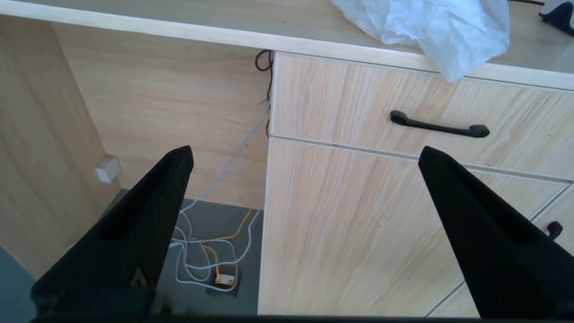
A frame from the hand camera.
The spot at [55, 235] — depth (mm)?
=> Roughly 1027 mm.
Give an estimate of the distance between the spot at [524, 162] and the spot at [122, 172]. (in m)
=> Roughly 1.344 m.
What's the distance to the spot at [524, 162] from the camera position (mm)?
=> Roughly 406 mm.
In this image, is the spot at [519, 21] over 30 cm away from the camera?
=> Yes.
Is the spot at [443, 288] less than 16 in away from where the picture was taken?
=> No.
